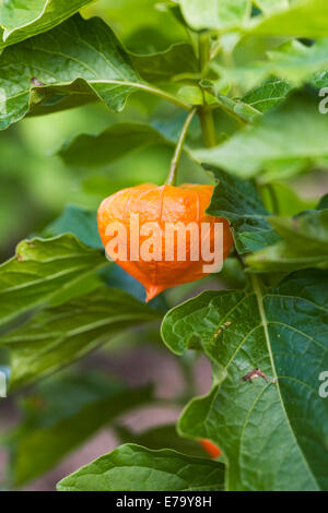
Of the orange physalis husk at (162, 214) and pixel (293, 141), the more remote from the camera is the orange physalis husk at (162, 214).
In this photo, of pixel (293, 362) and pixel (72, 150), the one closer to the camera is pixel (293, 362).
In the real scene, the orange physalis husk at (162, 214) and pixel (72, 150) are separated by 134mm, point to point.
From the look of it, the green leaf at (144, 473) is 370mm from the camera.
Straight-line distance, pixel (293, 362) to the green leaf at (144, 473): 71mm.
Pixel (244, 391) has a depth from the camera of 351mm.
